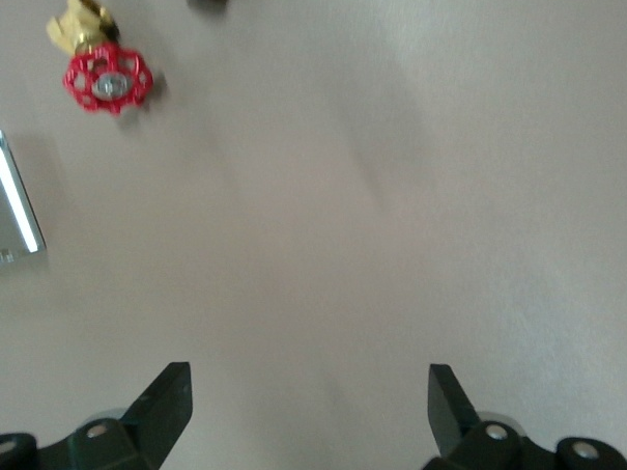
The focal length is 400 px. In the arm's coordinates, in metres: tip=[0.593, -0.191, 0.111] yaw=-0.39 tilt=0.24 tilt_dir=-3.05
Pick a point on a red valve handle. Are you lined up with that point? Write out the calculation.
Red valve handle: pixel (107, 79)
Going straight down, the gripper lands at: (355, 290)
Error right in the image ≈ -0.148 m
Error up in the image ≈ 0.141 m
Image right, in the arm's axes = (cos(yaw), sin(yaw)) = (cos(-0.39), sin(-0.39)) = (0.925, -0.380)
Image up, in the arm's axes = (-sin(yaw), cos(yaw)) = (0.380, 0.925)
Move = error right · image right + error up · image up = -0.148 · (0.925, -0.380) + 0.141 · (0.380, 0.925) = (-0.083, 0.187) m
New position = tip + move = (0.593, -0.191) + (-0.083, 0.187) = (0.510, -0.004) m
Distance to move = √((-0.083)² + 0.187²) = 0.205 m
Lined up (within 0.02 m)? 0.205 ≥ 0.02, so no
